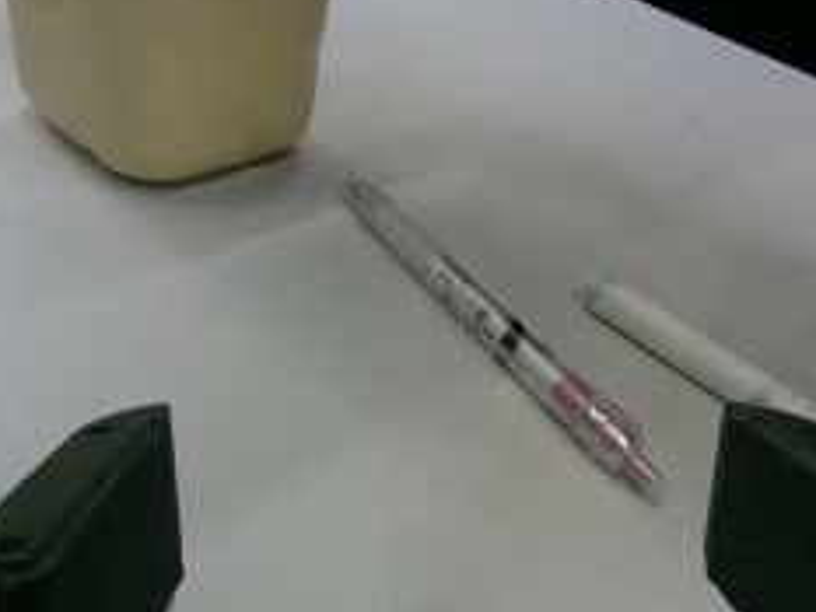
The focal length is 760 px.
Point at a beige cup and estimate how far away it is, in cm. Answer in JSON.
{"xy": [166, 61], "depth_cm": 21.5}
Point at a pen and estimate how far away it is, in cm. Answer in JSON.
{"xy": [600, 424], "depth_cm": 19.9}
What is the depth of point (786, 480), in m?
0.082
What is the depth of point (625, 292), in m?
0.240
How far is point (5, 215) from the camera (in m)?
0.228
